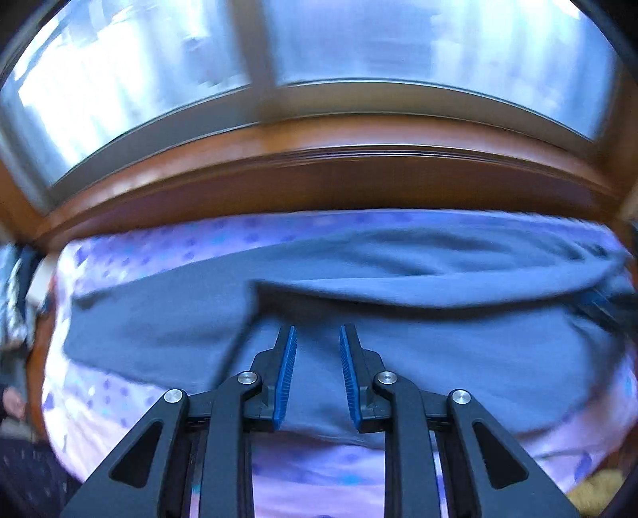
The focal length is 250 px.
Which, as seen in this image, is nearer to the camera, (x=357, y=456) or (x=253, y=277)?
(x=357, y=456)

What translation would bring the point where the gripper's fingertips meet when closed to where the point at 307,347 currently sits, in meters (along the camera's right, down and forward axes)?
(-0.008, 0.036, 0.078)

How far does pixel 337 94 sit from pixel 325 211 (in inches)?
6.48

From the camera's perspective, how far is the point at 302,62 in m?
0.243

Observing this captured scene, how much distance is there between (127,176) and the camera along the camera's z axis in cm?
28.6

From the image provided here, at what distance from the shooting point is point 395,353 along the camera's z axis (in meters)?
0.183

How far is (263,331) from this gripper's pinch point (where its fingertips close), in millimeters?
110

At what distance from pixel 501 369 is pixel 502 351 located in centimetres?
1.8

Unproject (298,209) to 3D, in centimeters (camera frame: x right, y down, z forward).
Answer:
(-2.2, -7.2, 29.8)

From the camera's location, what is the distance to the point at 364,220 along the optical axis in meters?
0.271

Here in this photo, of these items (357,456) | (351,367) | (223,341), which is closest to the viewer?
(351,367)

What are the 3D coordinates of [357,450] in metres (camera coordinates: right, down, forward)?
(0.034, 0.156, 0.164)

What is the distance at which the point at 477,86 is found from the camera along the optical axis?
0.769 feet

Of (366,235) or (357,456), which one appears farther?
(366,235)

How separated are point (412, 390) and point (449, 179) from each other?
0.902 feet

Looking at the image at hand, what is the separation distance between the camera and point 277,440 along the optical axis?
174mm

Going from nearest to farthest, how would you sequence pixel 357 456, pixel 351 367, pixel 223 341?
1. pixel 351 367
2. pixel 357 456
3. pixel 223 341

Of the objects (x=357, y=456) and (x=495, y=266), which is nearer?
(x=357, y=456)

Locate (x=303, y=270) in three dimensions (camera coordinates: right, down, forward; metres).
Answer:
(-0.014, 0.003, 0.248)

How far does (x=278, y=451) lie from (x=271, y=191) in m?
0.276

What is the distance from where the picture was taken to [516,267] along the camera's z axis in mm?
220

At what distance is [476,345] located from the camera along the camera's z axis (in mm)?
179

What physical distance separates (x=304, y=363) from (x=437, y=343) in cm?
11.6

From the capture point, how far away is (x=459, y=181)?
0.257 m

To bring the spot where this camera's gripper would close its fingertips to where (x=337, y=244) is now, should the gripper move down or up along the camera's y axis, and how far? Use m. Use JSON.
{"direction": "up", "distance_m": 0.059}

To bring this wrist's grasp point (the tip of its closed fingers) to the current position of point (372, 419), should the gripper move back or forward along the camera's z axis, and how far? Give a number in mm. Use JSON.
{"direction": "back", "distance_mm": 68}

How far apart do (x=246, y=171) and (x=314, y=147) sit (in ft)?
0.266
